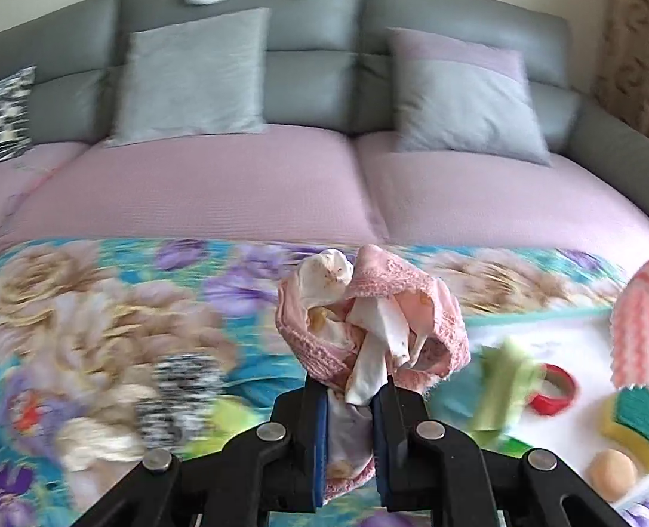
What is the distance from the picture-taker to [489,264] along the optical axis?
46.9 centimetres

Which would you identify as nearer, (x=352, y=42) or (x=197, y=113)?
(x=197, y=113)

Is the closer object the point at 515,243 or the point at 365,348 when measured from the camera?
the point at 365,348

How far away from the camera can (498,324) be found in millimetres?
352

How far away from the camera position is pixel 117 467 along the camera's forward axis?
0.674ft

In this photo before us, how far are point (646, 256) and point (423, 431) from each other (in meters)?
0.818

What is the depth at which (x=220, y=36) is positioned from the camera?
0.802 metres

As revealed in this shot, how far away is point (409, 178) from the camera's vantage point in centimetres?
69.3

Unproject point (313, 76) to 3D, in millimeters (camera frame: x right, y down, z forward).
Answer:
(-34, -514, 915)

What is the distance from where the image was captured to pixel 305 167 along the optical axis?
69.7cm

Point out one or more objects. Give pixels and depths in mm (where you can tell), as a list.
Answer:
- floral tablecloth (47, 323): 331 mm
- black-and-white patterned sock (181, 394): 249 mm
- cream cloth (98, 445): 195 mm
- crumpled pink lace-trimmed cloth (375, 320)
- red ring (557, 388)
- yellow-and-green sponge (641, 418): 228 mm

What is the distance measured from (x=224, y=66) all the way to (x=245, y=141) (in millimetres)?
231

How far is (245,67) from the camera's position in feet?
2.674

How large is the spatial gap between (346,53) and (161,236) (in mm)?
787

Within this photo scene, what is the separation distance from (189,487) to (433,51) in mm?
995

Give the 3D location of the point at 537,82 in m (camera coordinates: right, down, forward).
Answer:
(0.701, -0.613, 0.967)

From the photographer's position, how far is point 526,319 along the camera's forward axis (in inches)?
13.89

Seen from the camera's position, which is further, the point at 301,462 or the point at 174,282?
the point at 174,282
